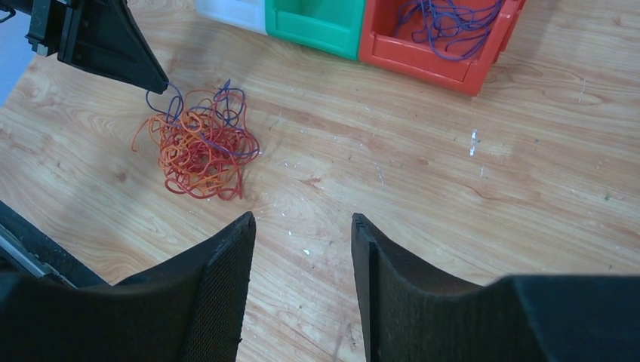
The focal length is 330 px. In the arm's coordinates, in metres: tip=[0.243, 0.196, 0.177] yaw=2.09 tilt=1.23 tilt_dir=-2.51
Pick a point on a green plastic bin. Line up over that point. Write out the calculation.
Green plastic bin: pixel (318, 24)
Where the gripper would land: (364, 258)
Offset right in the image ≈ -0.027 m
Offset up in the image ≈ 0.233 m
Image right, in the arm's axes = (cos(yaw), sin(yaw)) = (cos(2.09), sin(2.09)) = (-0.496, 0.868)
Image up, in the arm's axes = (-sin(yaw), cos(yaw)) = (-0.868, -0.496)
Move = offset right * image right + offset up * image up = -0.027 * (-0.496, 0.868) + 0.233 * (-0.868, -0.496) = (-0.189, -0.139) m
Goal = tip + move = (0.243, 0.196) + (-0.189, -0.139) = (0.054, 0.057) m
Length of the move = sqrt((-0.189)^2 + (-0.139)^2) = 0.235 m
Lined up before moving (within 0.02 m)? 0.235 >= 0.02, so no
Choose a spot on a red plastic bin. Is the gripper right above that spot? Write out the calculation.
Red plastic bin: pixel (396, 54)
Where the gripper would land: (364, 258)
Offset right in the image ≈ 0.047 m
Offset up in the image ≈ 0.183 m
Image right, in the arm's axes = (cos(yaw), sin(yaw)) = (cos(2.09), sin(2.09)) = (-0.496, 0.868)
Image up, in the arm's axes = (-sin(yaw), cos(yaw)) = (-0.868, -0.496)
Move = offset right * image right + offset up * image up = 0.047 * (-0.496, 0.868) + 0.183 * (-0.868, -0.496) = (-0.182, -0.050) m
Goal = tip + move = (0.243, 0.196) + (-0.182, -0.050) = (0.061, 0.146) m
Length of the move = sqrt((-0.182)^2 + (-0.050)^2) = 0.189 m
Lined up (within 0.02 m)? 0.189 >= 0.02, so no
